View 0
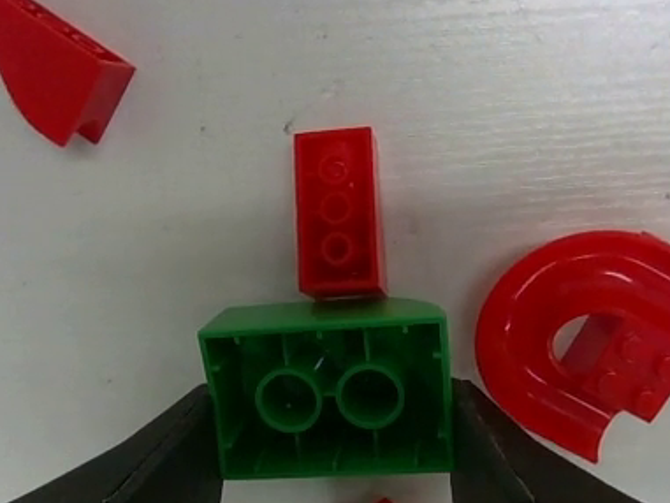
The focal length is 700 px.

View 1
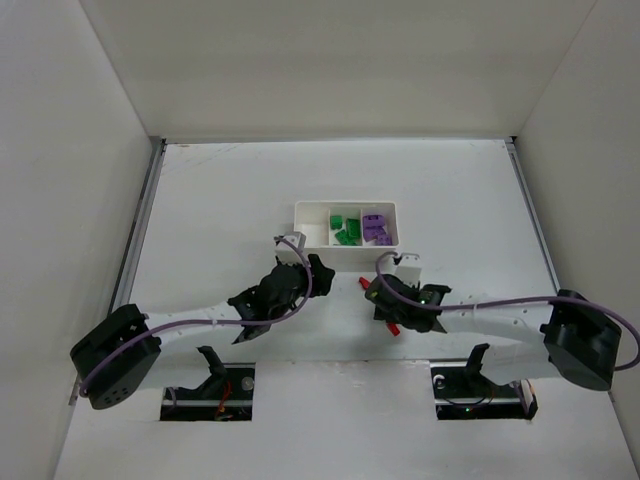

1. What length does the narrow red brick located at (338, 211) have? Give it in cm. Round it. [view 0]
3
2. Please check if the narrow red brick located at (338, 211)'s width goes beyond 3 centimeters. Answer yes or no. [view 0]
No.
